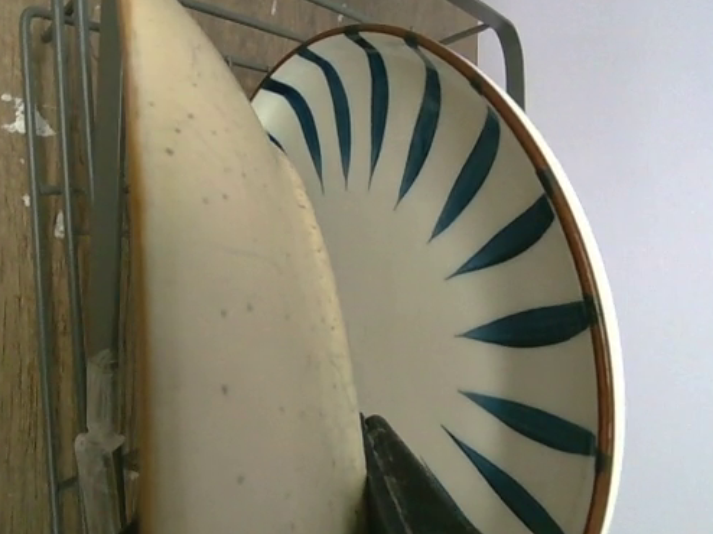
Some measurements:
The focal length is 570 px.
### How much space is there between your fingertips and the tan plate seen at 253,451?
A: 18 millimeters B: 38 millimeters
B

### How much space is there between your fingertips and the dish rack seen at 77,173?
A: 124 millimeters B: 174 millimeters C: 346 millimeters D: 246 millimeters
B

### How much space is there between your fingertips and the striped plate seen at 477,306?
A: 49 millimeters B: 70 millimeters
B

